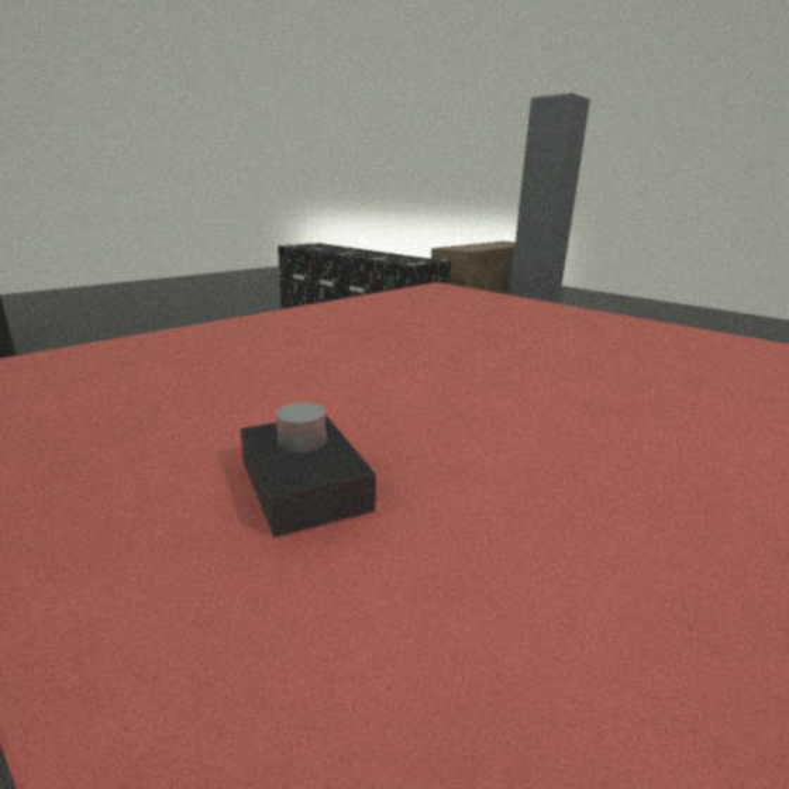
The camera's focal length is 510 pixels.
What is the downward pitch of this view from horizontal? 22 degrees.
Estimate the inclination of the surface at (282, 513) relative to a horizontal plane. 90 degrees.
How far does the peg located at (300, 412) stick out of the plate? 0.022 metres.
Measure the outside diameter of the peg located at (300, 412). 0.032 metres.
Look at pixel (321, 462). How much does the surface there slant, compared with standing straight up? 90 degrees.
